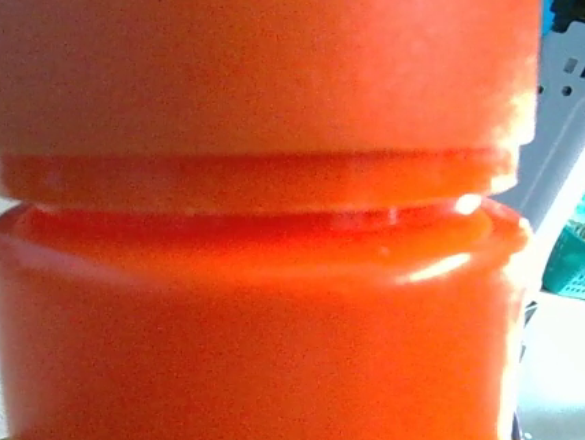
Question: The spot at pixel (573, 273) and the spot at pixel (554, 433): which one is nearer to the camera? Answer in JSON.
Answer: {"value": "spot at pixel (554, 433)"}

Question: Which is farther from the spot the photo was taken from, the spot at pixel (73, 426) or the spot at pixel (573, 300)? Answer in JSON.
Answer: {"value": "spot at pixel (573, 300)"}

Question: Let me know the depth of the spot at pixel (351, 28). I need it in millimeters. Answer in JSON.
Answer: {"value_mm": 43}

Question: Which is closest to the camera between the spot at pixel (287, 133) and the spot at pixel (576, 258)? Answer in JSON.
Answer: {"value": "spot at pixel (287, 133)"}

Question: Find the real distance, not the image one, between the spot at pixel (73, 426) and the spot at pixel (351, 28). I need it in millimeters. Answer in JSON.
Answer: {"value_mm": 42}

